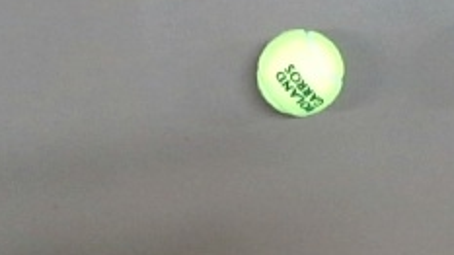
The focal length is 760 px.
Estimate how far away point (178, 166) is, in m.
0.646
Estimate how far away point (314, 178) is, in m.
0.648
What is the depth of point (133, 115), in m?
0.639
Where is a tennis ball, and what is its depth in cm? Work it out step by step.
Pixel: (299, 65)
Edges: (258, 72), (343, 72)
Span in the image = 343 - 258 = 85 px
Actual span: about 6.6 cm
Depth = focal length * actual span / span in the image = 760 * 6.6 / 85 = 59.0 cm
